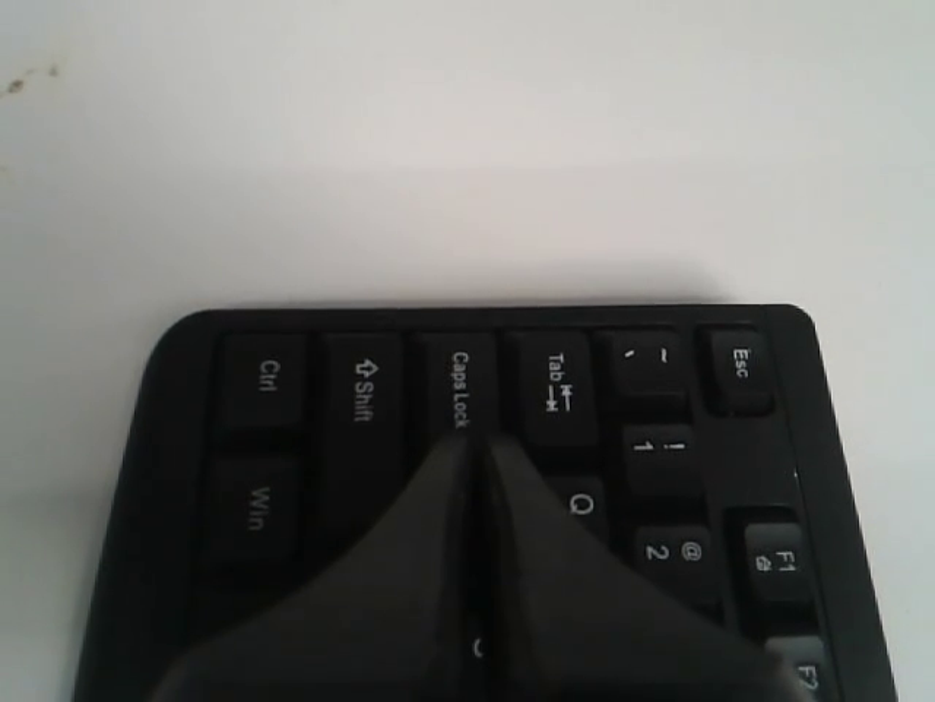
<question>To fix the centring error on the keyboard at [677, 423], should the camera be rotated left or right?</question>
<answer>right</answer>
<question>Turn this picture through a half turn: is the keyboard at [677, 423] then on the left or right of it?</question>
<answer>left</answer>
